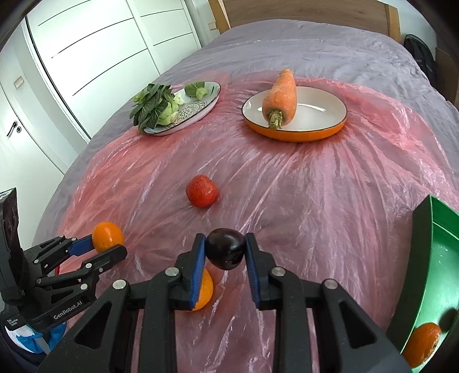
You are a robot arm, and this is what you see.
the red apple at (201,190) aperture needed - 3 cm
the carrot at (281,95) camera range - 21 cm
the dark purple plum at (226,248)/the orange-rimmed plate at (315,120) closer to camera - The dark purple plum
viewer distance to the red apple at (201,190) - 18 cm
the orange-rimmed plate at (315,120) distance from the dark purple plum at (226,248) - 22 cm
